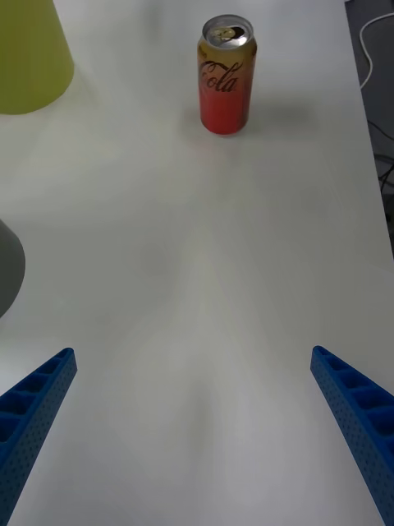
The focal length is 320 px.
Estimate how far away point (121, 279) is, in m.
0.37
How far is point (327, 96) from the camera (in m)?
0.43
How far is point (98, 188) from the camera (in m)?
0.41
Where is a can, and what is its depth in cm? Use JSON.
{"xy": [226, 53], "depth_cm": 30.6}
